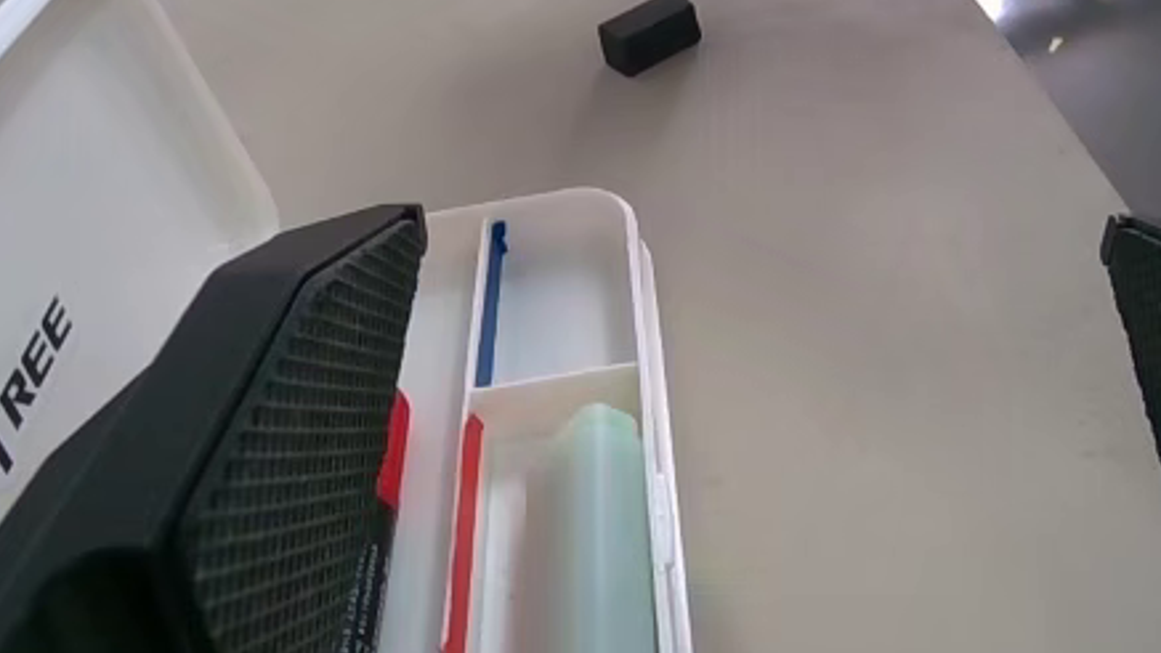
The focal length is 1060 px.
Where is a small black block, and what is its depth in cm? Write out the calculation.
Position in the image: (657, 27)
Edges: (604, 57), (694, 11)
Size in pixels = √((694 - 604)² + (57 - 11)²) = 101 px
Real size ≈ 3.3 cm
Distance = focal length × real size / size in pixels = 1060 × 3.3 / 101 = 34.6 cm
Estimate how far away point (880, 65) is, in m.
0.326
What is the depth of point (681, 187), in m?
0.289
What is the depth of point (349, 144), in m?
0.328
